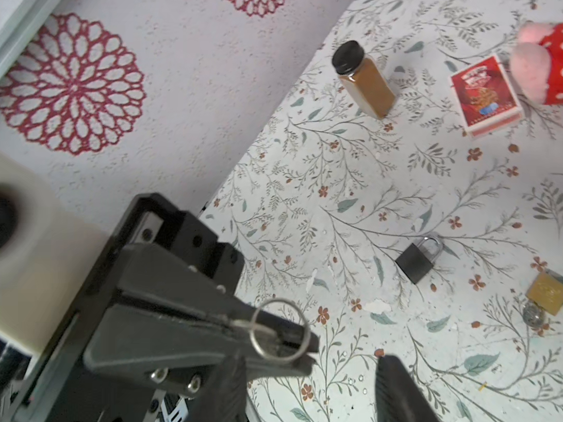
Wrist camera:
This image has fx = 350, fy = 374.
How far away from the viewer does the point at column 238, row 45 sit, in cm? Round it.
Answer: I'd say 66 cm.
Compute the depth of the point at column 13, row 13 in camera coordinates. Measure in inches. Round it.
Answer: That's 19 in.
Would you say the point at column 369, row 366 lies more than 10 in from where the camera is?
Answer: yes
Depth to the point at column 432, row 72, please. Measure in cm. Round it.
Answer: Approximately 45 cm.
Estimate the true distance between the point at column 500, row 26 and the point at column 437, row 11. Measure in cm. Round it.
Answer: Around 11 cm, point to point.
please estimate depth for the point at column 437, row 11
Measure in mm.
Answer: It's about 490 mm away.
